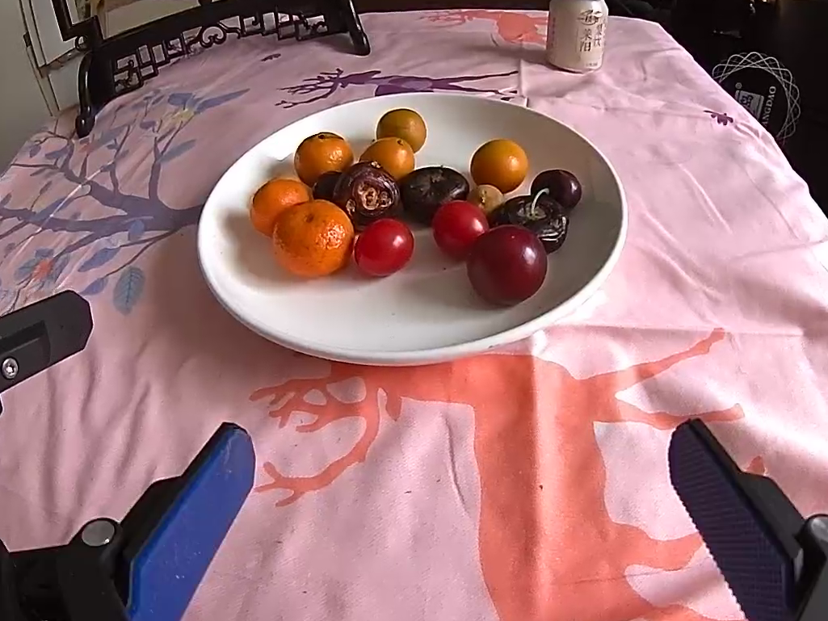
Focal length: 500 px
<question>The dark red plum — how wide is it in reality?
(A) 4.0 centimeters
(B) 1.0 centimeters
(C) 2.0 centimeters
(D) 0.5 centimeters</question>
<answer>A</answer>
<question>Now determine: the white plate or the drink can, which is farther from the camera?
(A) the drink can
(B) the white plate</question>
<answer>A</answer>
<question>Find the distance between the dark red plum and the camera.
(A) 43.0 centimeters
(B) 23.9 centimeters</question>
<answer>B</answer>
